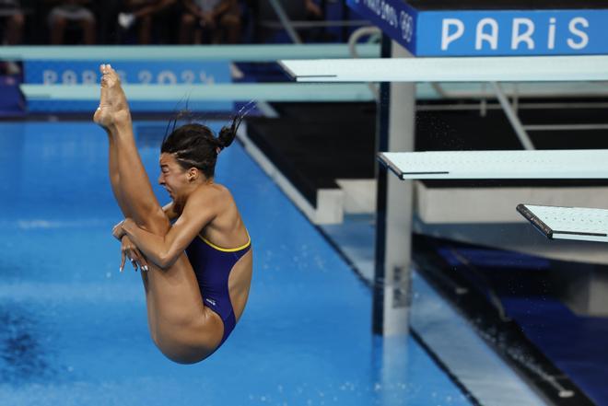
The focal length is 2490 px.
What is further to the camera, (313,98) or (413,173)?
(313,98)

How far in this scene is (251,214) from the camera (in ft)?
58.2

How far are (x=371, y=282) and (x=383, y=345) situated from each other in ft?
6.90

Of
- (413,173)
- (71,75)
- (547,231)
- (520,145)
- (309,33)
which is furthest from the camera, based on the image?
(309,33)

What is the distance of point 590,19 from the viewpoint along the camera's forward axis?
927 cm

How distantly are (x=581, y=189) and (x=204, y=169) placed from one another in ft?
17.3

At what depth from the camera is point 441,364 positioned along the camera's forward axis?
41.1ft

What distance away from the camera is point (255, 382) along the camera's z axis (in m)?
11.9

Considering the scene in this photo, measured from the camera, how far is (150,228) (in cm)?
821

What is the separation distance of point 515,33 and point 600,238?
2.98 meters

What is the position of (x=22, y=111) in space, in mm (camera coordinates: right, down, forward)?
(-2682, -869, 23734)

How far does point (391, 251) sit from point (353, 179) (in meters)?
2.75

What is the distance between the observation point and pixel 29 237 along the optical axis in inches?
648

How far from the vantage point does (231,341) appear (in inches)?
515

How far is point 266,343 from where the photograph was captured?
12977mm

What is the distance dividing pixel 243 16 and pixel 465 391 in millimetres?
17957

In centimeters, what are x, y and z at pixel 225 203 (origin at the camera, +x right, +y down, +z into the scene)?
(-27, 0, 848)

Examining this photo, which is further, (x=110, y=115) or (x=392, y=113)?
(x=392, y=113)

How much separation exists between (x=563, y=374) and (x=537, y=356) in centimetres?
55

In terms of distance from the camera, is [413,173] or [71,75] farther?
[71,75]

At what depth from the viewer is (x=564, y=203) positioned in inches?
530

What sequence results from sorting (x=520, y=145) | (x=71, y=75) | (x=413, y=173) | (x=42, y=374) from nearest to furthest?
(x=413, y=173), (x=42, y=374), (x=520, y=145), (x=71, y=75)

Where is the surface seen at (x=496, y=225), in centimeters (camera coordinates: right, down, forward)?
(108, 12, 1400)
